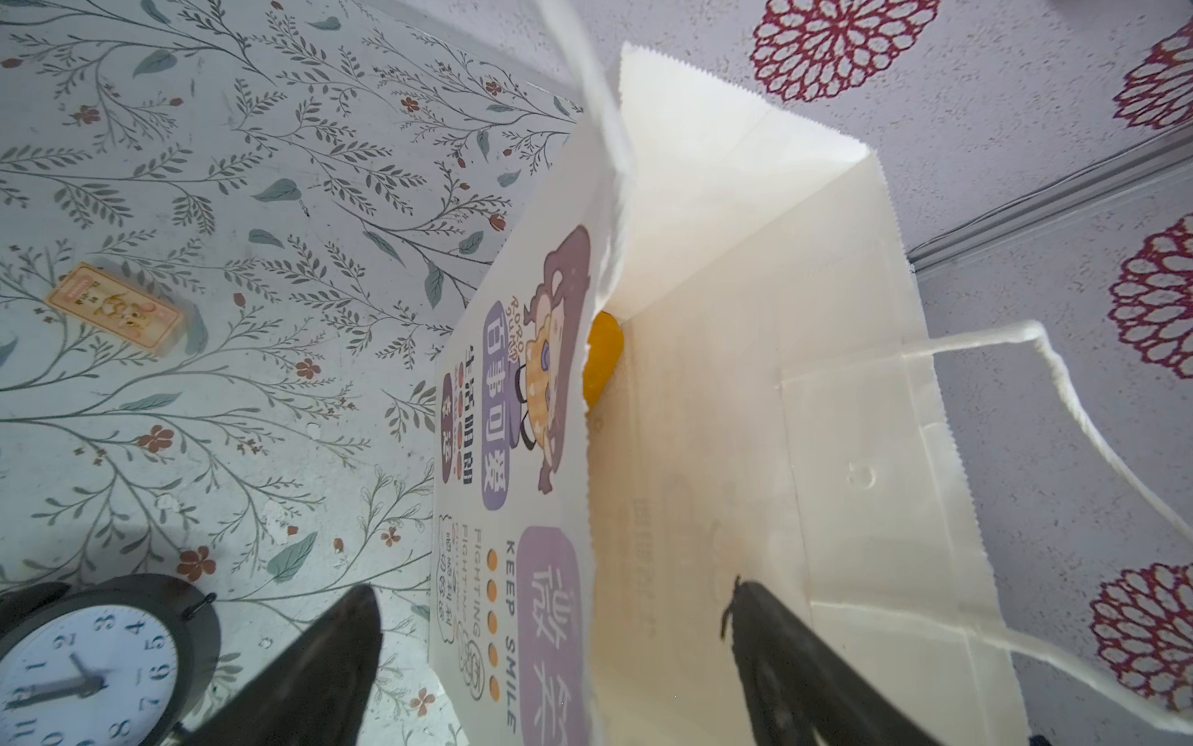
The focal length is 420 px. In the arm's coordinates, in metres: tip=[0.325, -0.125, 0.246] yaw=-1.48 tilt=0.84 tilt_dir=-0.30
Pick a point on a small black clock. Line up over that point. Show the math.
Small black clock: pixel (109, 654)
Spot straight below the gripper: (524, 592)
Error right in the picture ≈ -0.156 m
Error up in the picture ≈ -0.045 m
Picture right, in the arm's axes = (cos(yaw), sin(yaw)) = (cos(-1.48), sin(-1.48)) = (0.091, -0.996)
Picture up, in the arm's axes = (-sin(yaw), cos(yaw)) = (0.996, 0.091)
Move = error right × picture right + error up × picture up = -0.156 × (0.091, -0.996) + (-0.045) × (0.996, 0.091) = (-0.059, 0.151) m
New position = tip + move = (0.325, -0.125) + (-0.059, 0.151) = (0.266, 0.026) m
Length of the move = √((-0.059)² + 0.151²) = 0.162 m
Lined up to begin with (within 0.02 m)? 0.162 ≥ 0.02, so no
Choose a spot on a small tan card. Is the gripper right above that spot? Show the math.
Small tan card: pixel (93, 296)
Spot straight below the gripper: (524, 592)
Error right in the picture ≈ -0.208 m
Error up in the picture ≈ 0.136 m
Picture right, in the arm's axes = (cos(yaw), sin(yaw)) = (cos(-1.48), sin(-1.48)) = (0.091, -0.996)
Picture up, in the arm's axes = (-sin(yaw), cos(yaw)) = (0.996, 0.091)
Move = error right × picture right + error up × picture up = -0.208 × (0.091, -0.996) + 0.136 × (0.996, 0.091) = (0.117, 0.220) m
New position = tip + move = (0.325, -0.125) + (0.117, 0.220) = (0.442, 0.095) m
Length of the move = √(0.117² + 0.220²) = 0.249 m
Lined up (within 0.02 m)? 0.249 ≥ 0.02, so no
